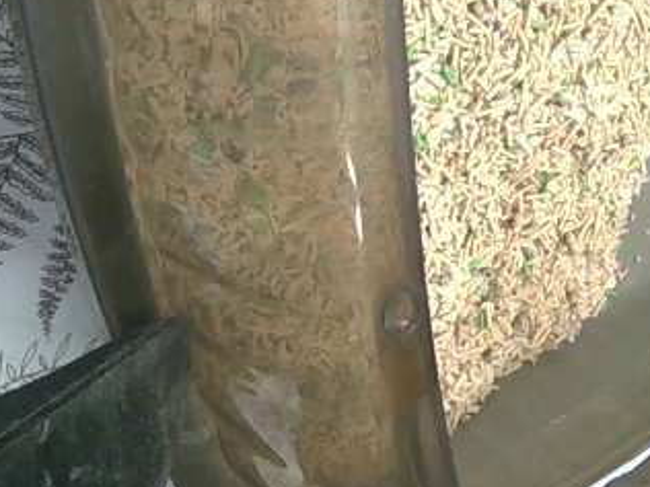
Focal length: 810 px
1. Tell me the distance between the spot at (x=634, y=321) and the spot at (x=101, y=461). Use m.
The straight-line distance between the spot at (x=634, y=321) and the spot at (x=101, y=461) is 0.257 metres.
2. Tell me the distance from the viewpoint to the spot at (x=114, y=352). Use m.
The spot at (x=114, y=352) is at a depth of 0.126 metres.
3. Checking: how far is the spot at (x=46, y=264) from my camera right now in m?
The z-distance from the camera to the spot at (x=46, y=264) is 0.210 metres.
